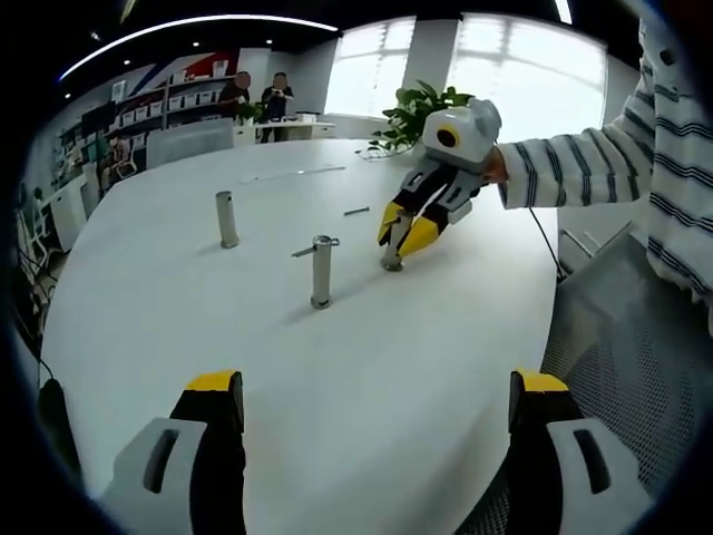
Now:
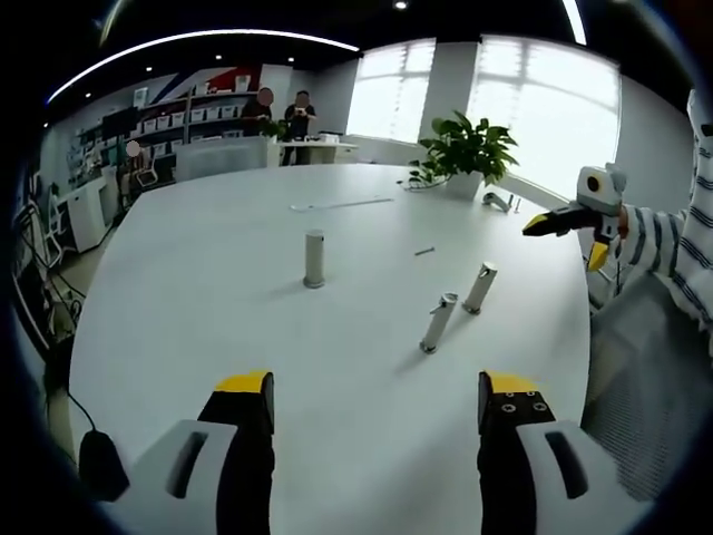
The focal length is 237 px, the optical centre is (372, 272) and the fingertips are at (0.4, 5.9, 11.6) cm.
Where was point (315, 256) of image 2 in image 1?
[226, 217]
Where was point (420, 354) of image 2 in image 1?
[310, 309]
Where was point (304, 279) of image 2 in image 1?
[222, 240]
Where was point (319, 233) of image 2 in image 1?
[226, 193]
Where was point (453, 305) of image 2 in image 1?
[329, 249]
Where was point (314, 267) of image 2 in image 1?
[226, 228]
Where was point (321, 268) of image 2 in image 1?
[233, 228]
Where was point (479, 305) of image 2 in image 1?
[399, 262]
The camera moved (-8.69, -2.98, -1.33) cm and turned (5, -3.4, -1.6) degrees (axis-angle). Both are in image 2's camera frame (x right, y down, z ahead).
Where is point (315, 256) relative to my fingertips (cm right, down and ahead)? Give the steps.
Match in image 1: (226, 217)
Lens distortion: too large to triangulate
Depth by eye ≈ 25.2 cm
Right of the camera = (x - centre x) * depth / focal length = (315 - 372) * 25.2 / 237 = -6.1 cm
Down from the camera = (y - centre y) * depth / focal length = (256 - 272) * 25.2 / 237 = -1.7 cm
Offset = (right, down, depth) - fingertips = (-6.1, -1.7, 25.2) - (0.4, 5.9, 11.6) = (-6.5, -7.6, 13.6) cm
Between the fingers? no
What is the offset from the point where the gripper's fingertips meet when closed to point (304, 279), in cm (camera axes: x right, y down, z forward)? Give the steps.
Match in image 1: (222, 240)
Lens distortion: too large to triangulate
Depth by eye ≈ 27.1 cm
Right of the camera = (x - centre x) * depth / focal length = (304 - 372) * 27.1 / 237 = -7.8 cm
Down from the camera = (y - centre y) * depth / focal length = (279 - 272) * 27.1 / 237 = 0.8 cm
Offset = (right, down, depth) - fingertips = (-7.8, 0.8, 27.1) - (0.4, 5.9, 11.6) = (-8.2, -5.1, 15.5) cm
Between the fingers? no
